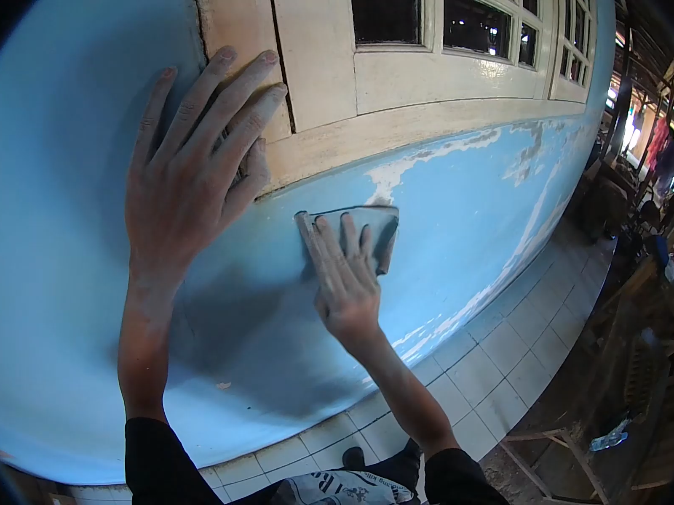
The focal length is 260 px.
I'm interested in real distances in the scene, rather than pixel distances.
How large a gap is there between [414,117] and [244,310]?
29.5 centimetres

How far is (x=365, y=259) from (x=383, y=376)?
154mm

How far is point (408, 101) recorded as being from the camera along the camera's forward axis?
0.218 m

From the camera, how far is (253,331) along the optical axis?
335 millimetres

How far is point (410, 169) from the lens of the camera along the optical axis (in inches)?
11.29

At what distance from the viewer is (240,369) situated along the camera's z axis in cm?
38.8

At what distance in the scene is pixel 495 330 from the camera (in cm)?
144.9

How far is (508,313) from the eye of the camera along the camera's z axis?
152.4 centimetres

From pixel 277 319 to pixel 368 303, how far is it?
147 millimetres

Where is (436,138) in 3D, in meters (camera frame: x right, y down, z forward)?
(0.119, -0.138, 0.275)

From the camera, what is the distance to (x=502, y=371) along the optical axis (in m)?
1.254

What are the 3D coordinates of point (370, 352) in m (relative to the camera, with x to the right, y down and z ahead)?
(0.040, 0.120, 0.294)

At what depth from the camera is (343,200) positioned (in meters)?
0.265

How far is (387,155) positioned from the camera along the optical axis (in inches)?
10.14

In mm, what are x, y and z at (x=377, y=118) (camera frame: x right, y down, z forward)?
(38, -127, 221)
